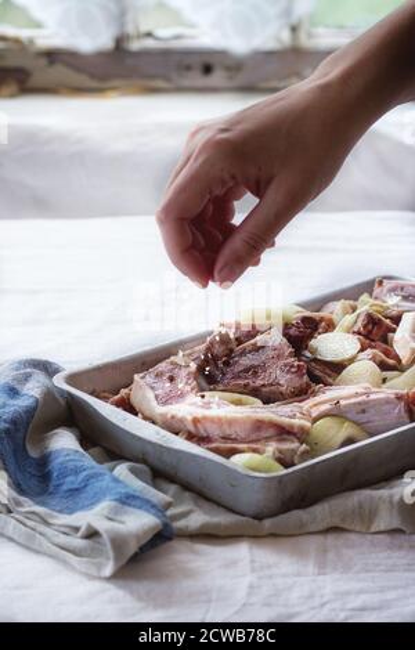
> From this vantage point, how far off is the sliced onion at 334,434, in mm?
About 1357mm from the camera.
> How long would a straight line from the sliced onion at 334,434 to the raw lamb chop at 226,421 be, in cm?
About 9.2cm apart.
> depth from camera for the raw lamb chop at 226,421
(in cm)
The raw lamb chop at 226,421 sits about 134.3cm away.
